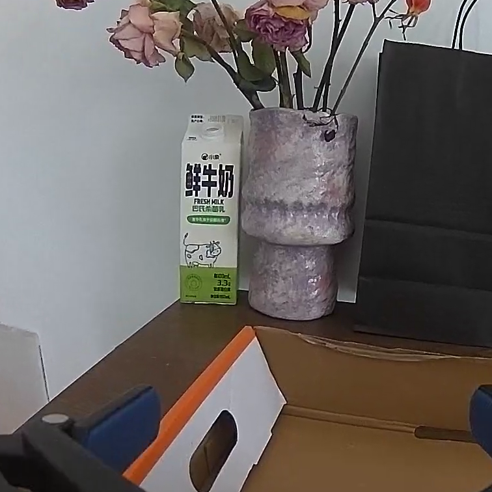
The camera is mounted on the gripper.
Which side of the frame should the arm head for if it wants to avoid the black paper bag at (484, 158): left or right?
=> left
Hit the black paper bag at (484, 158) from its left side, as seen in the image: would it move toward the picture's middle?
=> no
